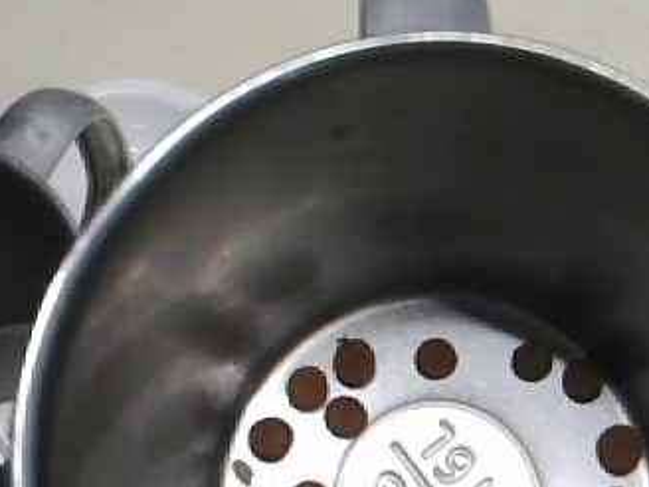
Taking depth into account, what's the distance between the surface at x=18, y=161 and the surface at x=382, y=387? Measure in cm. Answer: 10.2 cm
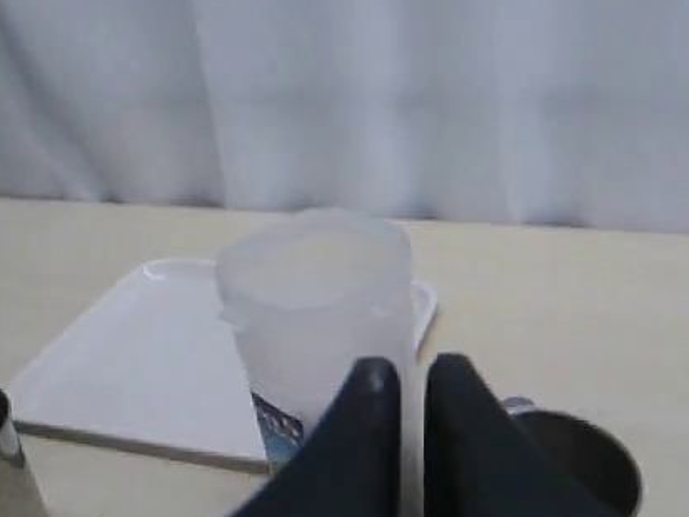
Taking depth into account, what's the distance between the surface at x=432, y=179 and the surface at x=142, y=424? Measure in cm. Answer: 32.8 cm
